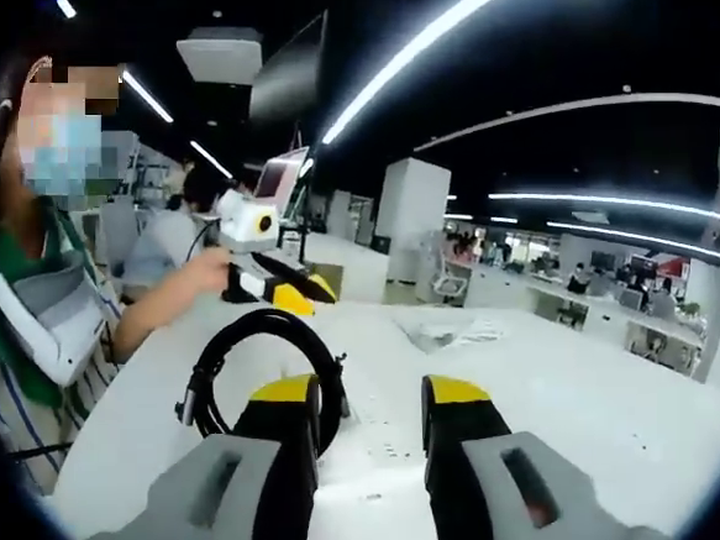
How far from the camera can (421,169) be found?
182.48 inches

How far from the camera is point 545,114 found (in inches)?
82.55

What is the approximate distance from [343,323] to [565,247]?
5.69 metres

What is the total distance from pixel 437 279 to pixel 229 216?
10.476 feet

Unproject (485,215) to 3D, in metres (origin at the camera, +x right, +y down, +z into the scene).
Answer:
(2.984, -1.289, 5.610)

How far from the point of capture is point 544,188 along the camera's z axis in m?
3.94

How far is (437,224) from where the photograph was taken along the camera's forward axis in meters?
4.80

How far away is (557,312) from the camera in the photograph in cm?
245.7

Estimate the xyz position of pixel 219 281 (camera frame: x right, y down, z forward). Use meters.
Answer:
(-0.207, 0.017, 0.344)

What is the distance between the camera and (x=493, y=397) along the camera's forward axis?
309 mm

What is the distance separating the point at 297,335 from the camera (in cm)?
13.5

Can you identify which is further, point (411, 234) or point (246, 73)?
point (411, 234)

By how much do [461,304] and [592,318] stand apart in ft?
5.79

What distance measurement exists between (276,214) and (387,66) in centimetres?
246.7

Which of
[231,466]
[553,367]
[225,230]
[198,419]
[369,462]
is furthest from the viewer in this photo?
[553,367]

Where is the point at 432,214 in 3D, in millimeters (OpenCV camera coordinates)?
(1378, -1056, 4753)

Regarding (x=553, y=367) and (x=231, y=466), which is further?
(x=553, y=367)

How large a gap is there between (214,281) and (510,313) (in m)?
0.94

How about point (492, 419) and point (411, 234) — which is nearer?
point (492, 419)

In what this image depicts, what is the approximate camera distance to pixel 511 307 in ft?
7.47

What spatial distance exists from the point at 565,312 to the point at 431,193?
127.51 inches

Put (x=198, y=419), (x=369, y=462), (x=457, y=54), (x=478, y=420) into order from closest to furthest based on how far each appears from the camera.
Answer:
1. (x=478, y=420)
2. (x=198, y=419)
3. (x=369, y=462)
4. (x=457, y=54)

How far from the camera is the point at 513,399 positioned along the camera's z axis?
0.30 m
